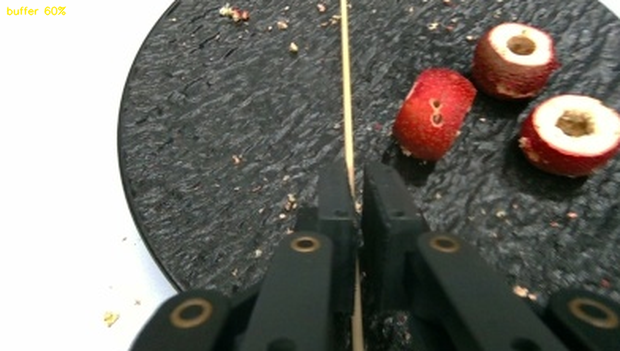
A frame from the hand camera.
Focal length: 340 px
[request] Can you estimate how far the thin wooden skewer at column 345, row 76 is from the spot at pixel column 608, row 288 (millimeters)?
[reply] roughly 115 millimetres
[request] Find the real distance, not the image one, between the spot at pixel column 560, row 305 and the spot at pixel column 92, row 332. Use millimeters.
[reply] roughly 130 millimetres
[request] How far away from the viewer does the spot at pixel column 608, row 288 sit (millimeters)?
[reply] roughly 99 millimetres
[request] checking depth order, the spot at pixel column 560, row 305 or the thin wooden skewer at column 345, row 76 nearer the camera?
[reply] the spot at pixel column 560, row 305
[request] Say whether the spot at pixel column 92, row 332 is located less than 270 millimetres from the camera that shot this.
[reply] yes
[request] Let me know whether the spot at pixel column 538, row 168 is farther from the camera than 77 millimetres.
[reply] yes
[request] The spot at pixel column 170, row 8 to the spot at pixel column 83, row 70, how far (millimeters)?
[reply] roughly 54 millimetres
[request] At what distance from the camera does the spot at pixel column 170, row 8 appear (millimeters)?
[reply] roughly 146 millimetres
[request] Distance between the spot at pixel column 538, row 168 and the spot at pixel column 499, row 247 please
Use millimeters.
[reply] roughly 38 millimetres
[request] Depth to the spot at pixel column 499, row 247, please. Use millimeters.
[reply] roughly 111 millimetres
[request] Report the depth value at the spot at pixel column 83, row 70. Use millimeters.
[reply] roughly 162 millimetres
